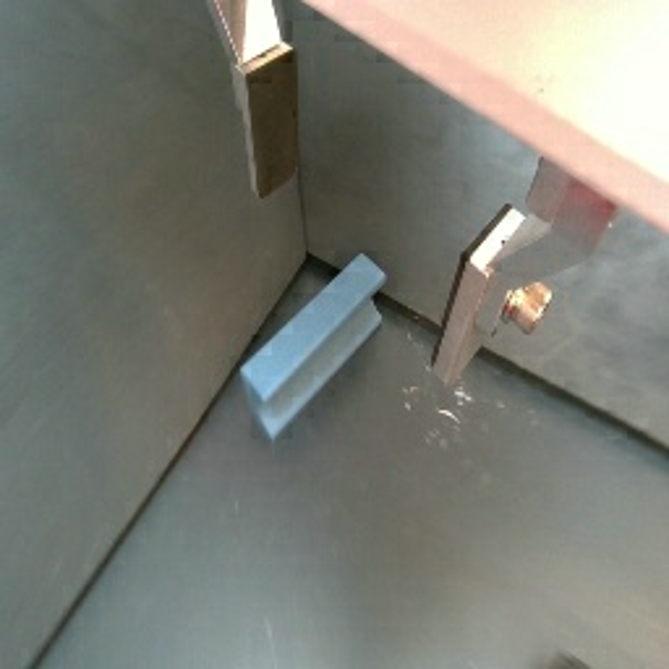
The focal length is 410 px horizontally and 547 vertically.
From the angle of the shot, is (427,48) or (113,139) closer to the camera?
(427,48)

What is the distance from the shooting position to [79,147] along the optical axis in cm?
22.0

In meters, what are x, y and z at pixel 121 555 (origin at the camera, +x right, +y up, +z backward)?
(-0.113, -0.090, -0.222)

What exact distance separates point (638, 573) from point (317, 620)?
16.8 centimetres

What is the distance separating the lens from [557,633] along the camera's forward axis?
0.655 feet

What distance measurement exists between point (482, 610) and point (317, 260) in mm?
207

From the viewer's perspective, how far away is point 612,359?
0.240 metres

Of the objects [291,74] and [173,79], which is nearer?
[291,74]

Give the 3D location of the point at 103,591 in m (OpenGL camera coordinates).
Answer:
(-0.118, -0.101, -0.214)

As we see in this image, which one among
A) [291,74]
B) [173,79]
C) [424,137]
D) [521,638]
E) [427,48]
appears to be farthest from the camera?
[424,137]

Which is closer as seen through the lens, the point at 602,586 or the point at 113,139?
the point at 602,586

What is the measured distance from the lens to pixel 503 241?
0.111m

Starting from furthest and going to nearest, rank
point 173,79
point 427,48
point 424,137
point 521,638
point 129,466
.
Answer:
1. point 424,137
2. point 173,79
3. point 129,466
4. point 521,638
5. point 427,48

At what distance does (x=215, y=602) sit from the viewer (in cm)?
21.1

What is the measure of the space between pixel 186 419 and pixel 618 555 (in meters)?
0.247

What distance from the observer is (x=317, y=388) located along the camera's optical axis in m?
0.267

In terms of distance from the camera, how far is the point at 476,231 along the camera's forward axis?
26.7cm

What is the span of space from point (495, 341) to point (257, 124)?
0.184m

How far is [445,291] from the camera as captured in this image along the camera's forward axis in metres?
0.275

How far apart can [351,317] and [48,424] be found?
175 mm

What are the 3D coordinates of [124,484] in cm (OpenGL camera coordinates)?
(-11.1, -6.1, -22.4)

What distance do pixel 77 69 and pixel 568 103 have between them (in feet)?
0.822

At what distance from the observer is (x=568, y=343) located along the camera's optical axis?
24.8 cm
